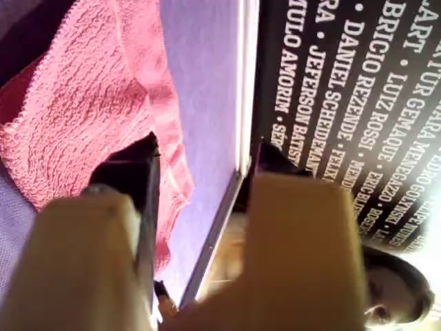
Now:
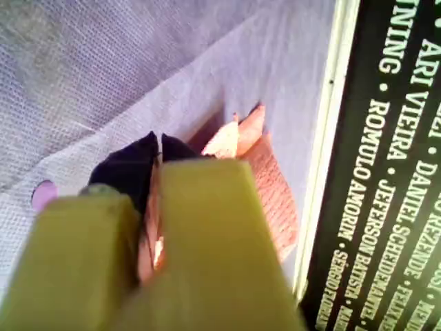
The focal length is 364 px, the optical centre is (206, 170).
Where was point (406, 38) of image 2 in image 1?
out of view
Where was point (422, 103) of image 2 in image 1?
out of view
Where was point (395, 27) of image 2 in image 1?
out of view
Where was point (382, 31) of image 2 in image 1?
out of view
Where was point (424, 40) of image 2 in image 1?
out of view
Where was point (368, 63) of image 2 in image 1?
out of view
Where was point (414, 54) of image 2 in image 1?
out of view
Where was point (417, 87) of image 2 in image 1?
out of view
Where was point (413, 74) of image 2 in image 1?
out of view
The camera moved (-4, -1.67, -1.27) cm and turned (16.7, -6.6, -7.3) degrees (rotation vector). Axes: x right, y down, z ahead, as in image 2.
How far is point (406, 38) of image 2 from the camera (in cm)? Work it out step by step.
Same point in image 1: out of view, so can't triangulate
Depth ≈ 46.0 cm
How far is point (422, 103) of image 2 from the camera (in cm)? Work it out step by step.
Same point in image 1: out of view, so can't triangulate
Depth ≈ 49.5 cm
